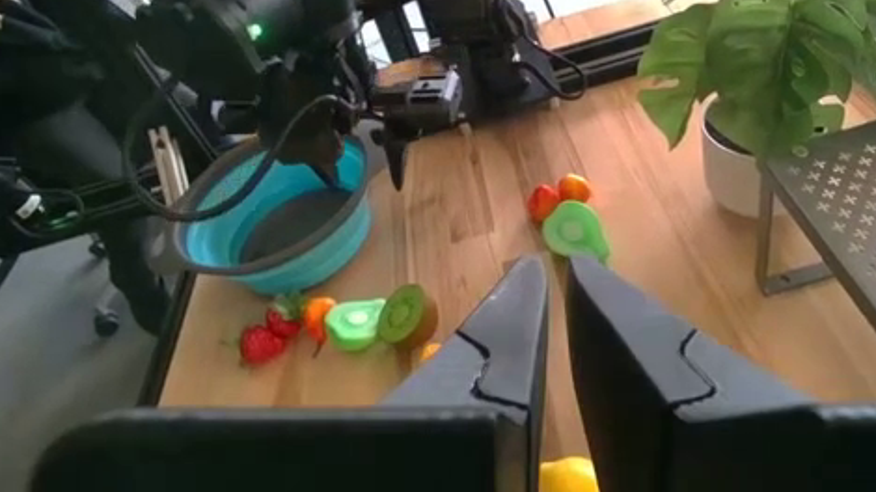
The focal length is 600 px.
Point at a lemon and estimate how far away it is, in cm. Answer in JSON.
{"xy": [565, 474], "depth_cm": 36.2}
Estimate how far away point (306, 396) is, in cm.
48.6
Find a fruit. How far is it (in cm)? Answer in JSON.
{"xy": [409, 319], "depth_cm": 47.9}
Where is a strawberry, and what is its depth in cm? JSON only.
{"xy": [263, 343], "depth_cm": 51.2}
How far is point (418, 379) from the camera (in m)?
0.063
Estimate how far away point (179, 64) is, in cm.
34.9
